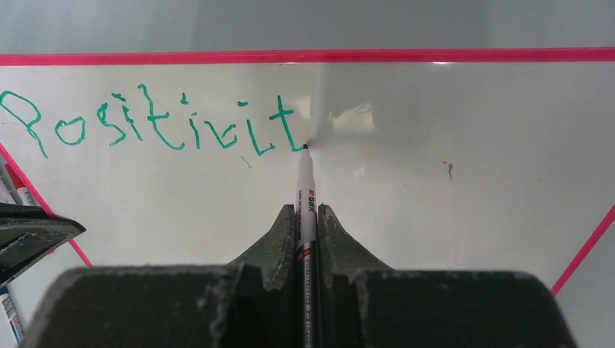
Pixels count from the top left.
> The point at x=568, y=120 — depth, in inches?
6.6 inches
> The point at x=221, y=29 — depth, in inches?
17.1 inches
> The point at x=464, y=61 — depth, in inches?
6.0 inches
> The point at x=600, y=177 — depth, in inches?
7.3 inches
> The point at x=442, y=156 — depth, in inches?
7.3 inches
